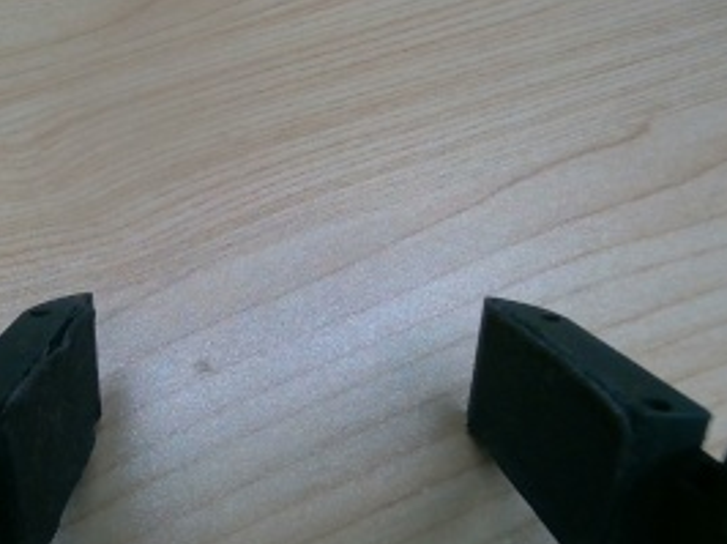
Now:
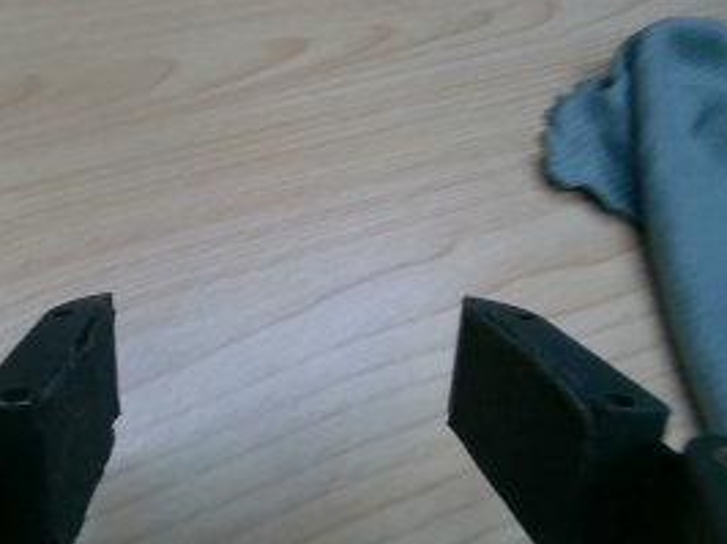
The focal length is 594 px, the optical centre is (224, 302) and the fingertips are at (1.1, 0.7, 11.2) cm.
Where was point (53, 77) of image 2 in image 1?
out of view
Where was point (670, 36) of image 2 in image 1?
out of view
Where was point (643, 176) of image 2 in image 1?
out of view
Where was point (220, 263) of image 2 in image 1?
[379, 157]
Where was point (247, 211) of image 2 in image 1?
[402, 103]
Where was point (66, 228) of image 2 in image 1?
[209, 130]
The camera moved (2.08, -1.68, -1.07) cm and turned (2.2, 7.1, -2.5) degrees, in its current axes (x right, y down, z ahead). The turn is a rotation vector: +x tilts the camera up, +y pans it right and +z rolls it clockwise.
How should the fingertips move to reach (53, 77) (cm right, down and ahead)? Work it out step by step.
Match in image 1: out of view, so can't triangulate
Estimated depth ≈ 17.9 cm
Right of the camera = (x - centre x) × depth / focal length = (53 - 224) × 17.9 / 594 = -5.2 cm
Down from the camera = (y - centre y) × depth / focal length = (77 - 302) × 17.9 / 594 = -6.8 cm
Offset = (right, down, depth) - fingertips = (-5.2, -6.8, 17.9) - (1.1, 0.7, 11.2) = (-6.3, -7.5, 6.7) cm
Between the fingers? no
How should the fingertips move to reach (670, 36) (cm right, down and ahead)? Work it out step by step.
Match in image 1: out of view, so can't triangulate
Estimated depth ≈ 20.4 cm
Right of the camera ≈ 15.5 cm
Down from the camera ≈ -9.2 cm
Offset = (right, down, depth) - fingertips = (15.5, -9.2, 20.4) - (1.1, 0.7, 11.2) = (14.4, -9.9, 9.2) cm
Between the fingers? no
